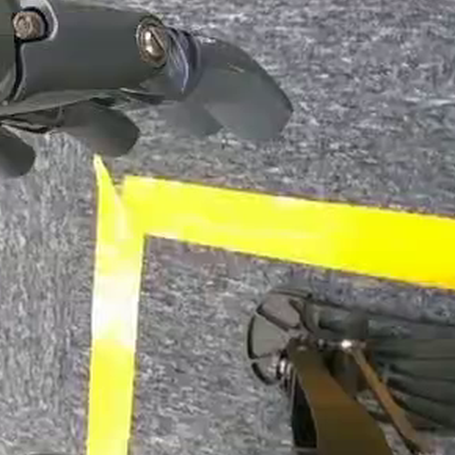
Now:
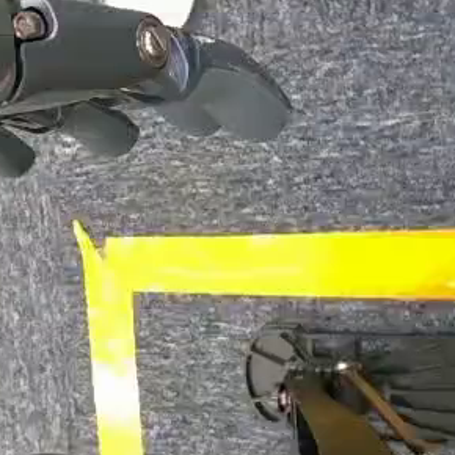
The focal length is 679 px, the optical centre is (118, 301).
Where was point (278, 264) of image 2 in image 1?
[298, 229]
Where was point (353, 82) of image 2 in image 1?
[409, 53]
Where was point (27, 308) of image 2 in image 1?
[35, 234]
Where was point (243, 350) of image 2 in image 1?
[249, 310]
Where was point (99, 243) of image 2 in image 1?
[117, 180]
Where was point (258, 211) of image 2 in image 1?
[286, 172]
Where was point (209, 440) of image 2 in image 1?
[200, 391]
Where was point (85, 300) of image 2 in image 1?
[95, 234]
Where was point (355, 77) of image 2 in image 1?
[412, 48]
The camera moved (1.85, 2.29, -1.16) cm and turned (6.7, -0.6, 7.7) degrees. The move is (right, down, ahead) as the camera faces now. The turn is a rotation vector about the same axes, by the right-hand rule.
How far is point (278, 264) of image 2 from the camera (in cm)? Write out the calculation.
In image 1: (298, 229)
Lens distortion: small
With the camera's turn undone = (298, 229) rotated by (-6.7, 0.6, -7.7) degrees = (298, 285)
Disparity in y = 285 - 264 = 21 px
Pixels from centre = 285 - 301 = -16 px
Depth = (focal length * move down - pixels from centre * move ahead) / disparity = (679 * 2.29 - (-16) * (-1.16)) / 21 = (1554.91 - 18.56) / 21 = 1536.35 / 21 = 73.2 cm
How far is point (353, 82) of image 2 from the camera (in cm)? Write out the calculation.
In image 1: (409, 53)
Lens distortion: small
With the camera's turn undone = (409, 53) rotated by (-6.7, 0.6, -7.7) degrees = (377, 103)
Disparity in x = 377 - 353 = 24 px
Pixels from centre = 377 - 118 = 259 px
Depth = (focal length * move right - pixels from centre * move ahead) / disparity = (679 * 1.85 - 259 * (-1.16)) / 24 = (1256.15 - (-300.44)) / 24 = 1556.59 / 24 = 64.9 cm
